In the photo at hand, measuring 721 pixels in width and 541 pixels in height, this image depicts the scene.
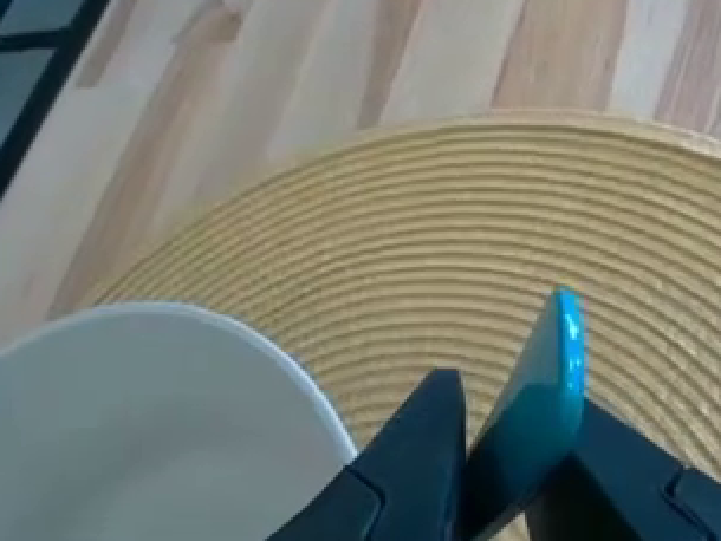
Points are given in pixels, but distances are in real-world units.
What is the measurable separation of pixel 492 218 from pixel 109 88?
0.221 metres

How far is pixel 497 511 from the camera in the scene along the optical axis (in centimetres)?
8.5

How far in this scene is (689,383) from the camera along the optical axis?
0.202 meters

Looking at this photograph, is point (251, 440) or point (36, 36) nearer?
point (251, 440)

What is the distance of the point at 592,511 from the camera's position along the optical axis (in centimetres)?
7.3

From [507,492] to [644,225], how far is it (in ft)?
0.545

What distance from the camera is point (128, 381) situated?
0.740ft

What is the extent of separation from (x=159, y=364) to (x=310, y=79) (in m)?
0.157

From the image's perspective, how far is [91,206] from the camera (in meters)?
0.347

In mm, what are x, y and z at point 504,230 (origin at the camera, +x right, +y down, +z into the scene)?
(48, -13, 250)

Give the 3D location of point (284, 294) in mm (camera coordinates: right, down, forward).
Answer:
(-26, 8, 274)

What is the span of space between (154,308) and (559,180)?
132 mm

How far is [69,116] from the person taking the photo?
1.268 feet

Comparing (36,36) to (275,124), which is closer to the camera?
(275,124)

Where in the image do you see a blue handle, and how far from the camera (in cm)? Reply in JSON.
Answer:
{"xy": [544, 374], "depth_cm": 8.1}

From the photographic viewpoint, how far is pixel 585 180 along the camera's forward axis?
245mm

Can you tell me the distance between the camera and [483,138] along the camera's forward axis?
0.271 meters

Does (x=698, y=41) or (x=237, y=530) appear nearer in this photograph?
(x=237, y=530)
